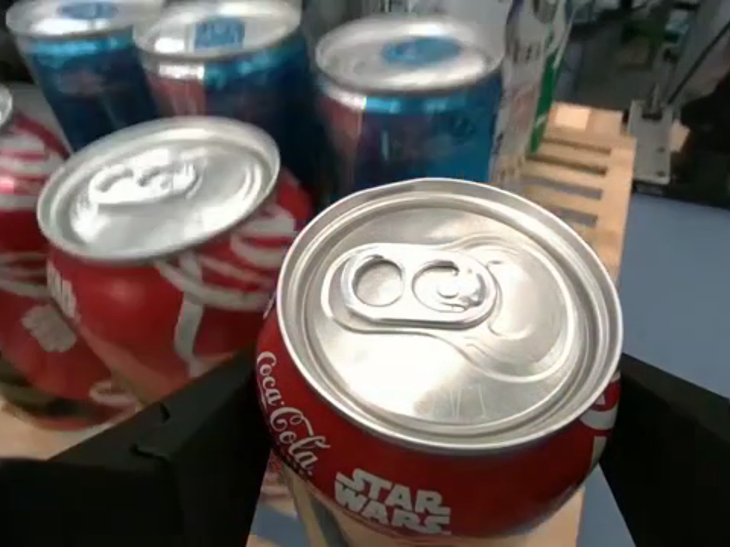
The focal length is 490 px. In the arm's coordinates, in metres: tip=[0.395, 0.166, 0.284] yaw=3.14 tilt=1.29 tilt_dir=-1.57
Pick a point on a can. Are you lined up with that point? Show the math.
Can: at (435, 357)
Where the gripper would land if lowered vertically: (428, 364)
Error right in the image ~ -0.001 m
Error up in the image ~ -0.022 m
Image right, in the arm's axes = (cos(yaw), sin(yaw)) = (cos(3.14), sin(3.14)) = (-1.000, 0.002)
Image up, in the arm's axes = (-sin(yaw), cos(yaw)) = (-0.002, -1.000)
Move = error right * image right + error up * image up = -0.001 * (-1.000, 0.002) + (-0.022) * (-0.002, -1.000) = (0.001, 0.022) m
Target = tip + move = (0.395, 0.166) + (0.001, 0.022) = (0.396, 0.188) m
Length of the move = sqrt(0.001**2 + 0.022**2) = 0.022 m
Lined up (within 0.02 m)? 0.022 >= 0.02, so no
